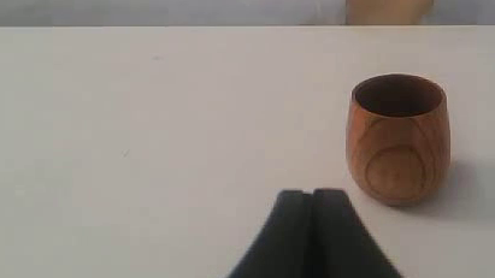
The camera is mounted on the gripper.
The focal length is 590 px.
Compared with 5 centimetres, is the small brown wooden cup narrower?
no
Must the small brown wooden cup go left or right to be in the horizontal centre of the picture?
left
